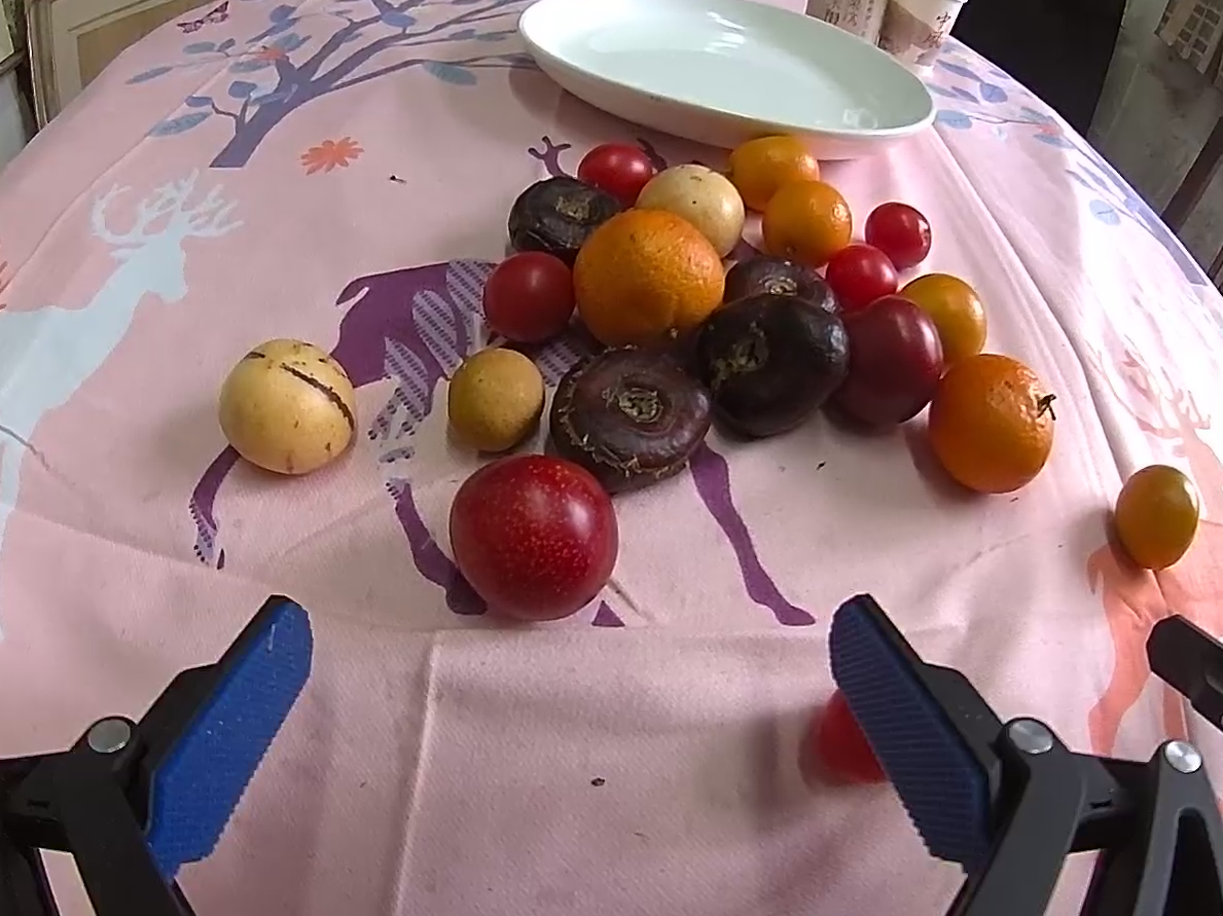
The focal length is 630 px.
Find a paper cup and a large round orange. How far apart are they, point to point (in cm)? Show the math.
Paper cup: pixel (923, 7), depth ≈ 36.3 cm
Large round orange: pixel (648, 277), depth ≈ 17.5 cm
Offset across the image ≈ 39.1 cm
Depth offset = 36.3 - 17.5 = 18.8 cm
Total distance = sqrt(offset across the image^2 + depth offset^2) = sqrt(39.1^2 + 18.8^2) = 43.4 cm
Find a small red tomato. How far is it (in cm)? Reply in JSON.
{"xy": [899, 230], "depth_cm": 23.1}
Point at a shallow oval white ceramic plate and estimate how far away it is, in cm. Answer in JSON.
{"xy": [711, 68], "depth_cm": 35.2}
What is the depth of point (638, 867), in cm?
11.4
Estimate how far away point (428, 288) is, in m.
0.22
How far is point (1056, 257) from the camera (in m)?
0.27
